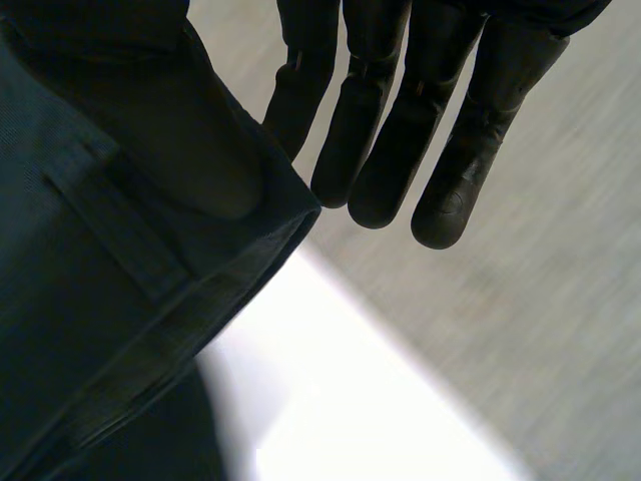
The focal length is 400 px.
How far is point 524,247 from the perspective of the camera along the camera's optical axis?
54.1cm

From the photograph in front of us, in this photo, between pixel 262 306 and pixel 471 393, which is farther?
pixel 471 393

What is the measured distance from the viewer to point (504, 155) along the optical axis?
53.2 cm

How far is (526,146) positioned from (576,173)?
7.0 centimetres

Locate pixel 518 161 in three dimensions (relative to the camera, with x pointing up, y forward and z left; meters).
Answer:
(0.101, 0.527, -0.271)

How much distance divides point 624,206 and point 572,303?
0.457 ft

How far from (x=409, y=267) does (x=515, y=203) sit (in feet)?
0.565

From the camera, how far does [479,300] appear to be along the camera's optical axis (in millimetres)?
573

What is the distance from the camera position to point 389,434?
1.199 feet

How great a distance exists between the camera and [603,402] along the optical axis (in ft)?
1.755

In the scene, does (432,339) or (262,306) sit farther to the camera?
(432,339)

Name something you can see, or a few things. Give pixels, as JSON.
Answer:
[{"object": "shorts", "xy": [100, 280]}]

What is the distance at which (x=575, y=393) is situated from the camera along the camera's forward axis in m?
0.546

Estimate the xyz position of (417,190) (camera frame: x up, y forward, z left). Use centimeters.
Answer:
(6.8, 58.0, -14.7)

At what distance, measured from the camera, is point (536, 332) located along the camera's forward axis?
0.552 metres

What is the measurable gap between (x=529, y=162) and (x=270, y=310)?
1.290ft

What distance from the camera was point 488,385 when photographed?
58.6cm

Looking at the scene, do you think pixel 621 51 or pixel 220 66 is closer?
pixel 621 51
